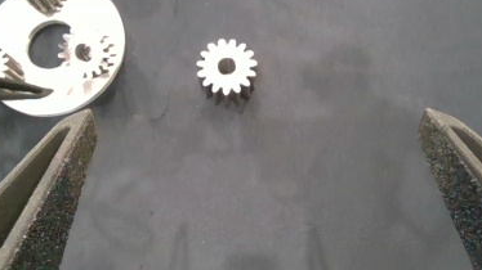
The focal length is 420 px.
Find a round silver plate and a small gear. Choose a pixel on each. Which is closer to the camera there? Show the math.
Round silver plate: at (88, 12), depth ≈ 39.4 cm
Small gear: at (228, 64), depth ≈ 35.7 cm
Comparison: 35.7 < 39.4
Answer: small gear
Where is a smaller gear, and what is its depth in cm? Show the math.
Position in the image: (88, 53)
Edge pixels: (64, 38), (111, 66)
Span in pixels = √((111 - 64)² + (66 - 38)²) = 55 px
Physical span ≈ 5.3 cm
Distance = focal length · physical span / span in pixels = 420 · 5.3 / 55 = 40.5 cm
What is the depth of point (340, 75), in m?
0.371
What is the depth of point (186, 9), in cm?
39.7
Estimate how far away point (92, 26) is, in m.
0.390
